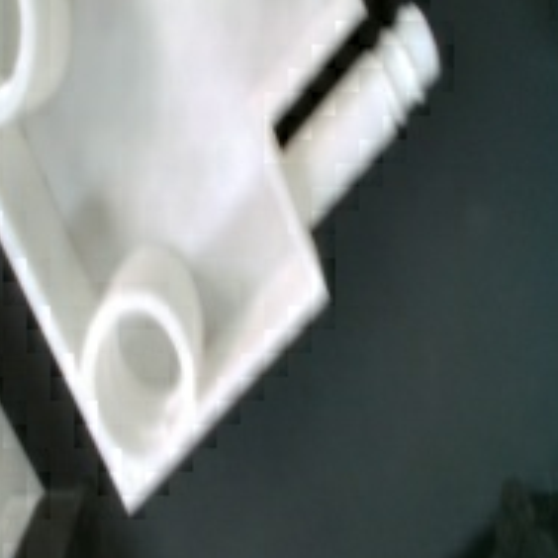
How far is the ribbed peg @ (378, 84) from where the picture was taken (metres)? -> Close to 0.14 metres.
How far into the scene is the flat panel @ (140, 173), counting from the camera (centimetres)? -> It's roughly 15 centimetres from the lens.
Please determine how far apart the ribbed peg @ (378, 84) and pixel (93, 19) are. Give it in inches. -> Approximately 3 inches.
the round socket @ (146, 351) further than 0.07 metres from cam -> yes
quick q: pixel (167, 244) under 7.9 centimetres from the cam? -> no
